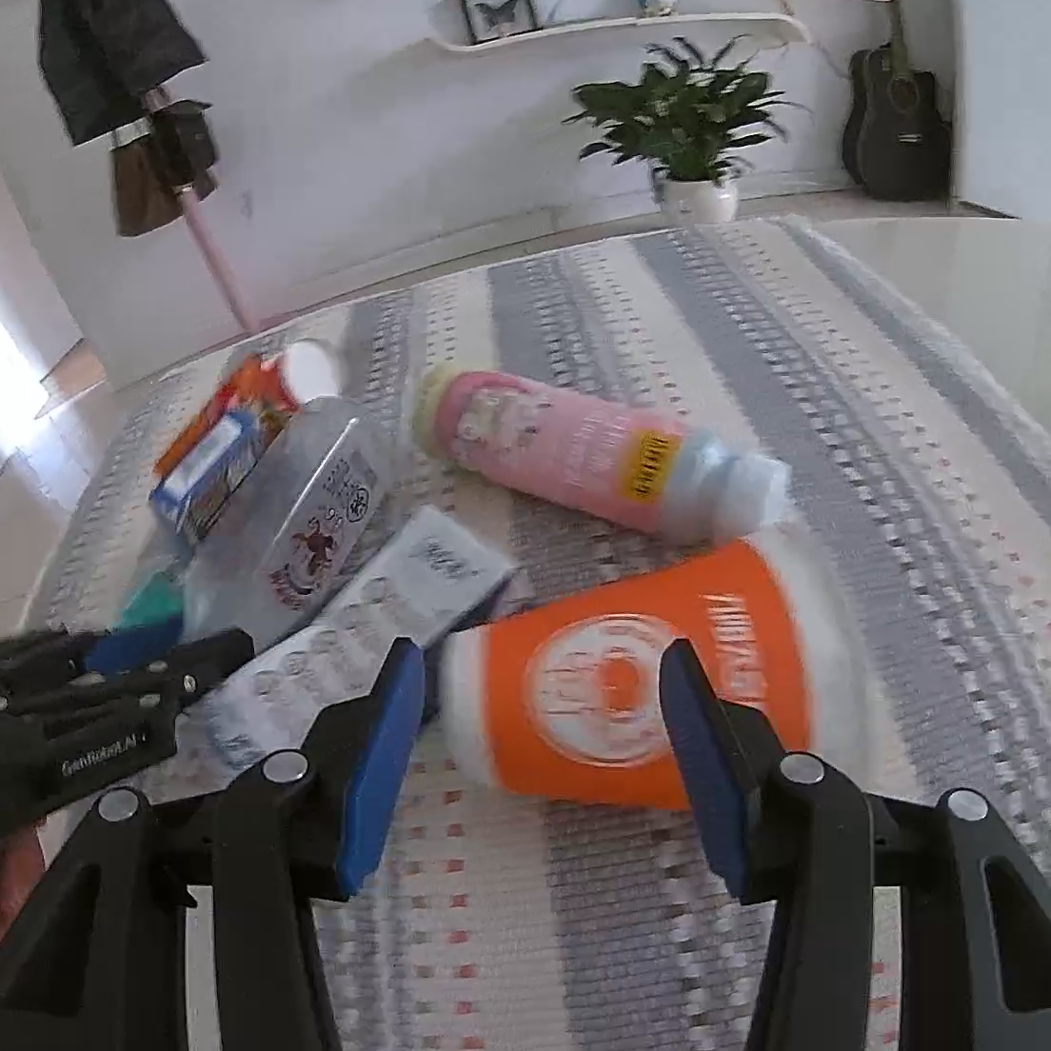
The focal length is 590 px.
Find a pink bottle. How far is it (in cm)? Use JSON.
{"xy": [641, 469], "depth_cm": 21.9}
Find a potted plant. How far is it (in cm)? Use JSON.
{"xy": [693, 109], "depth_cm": 103.3}
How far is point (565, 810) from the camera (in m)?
0.18
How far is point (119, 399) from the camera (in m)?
1.57
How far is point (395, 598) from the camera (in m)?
0.21
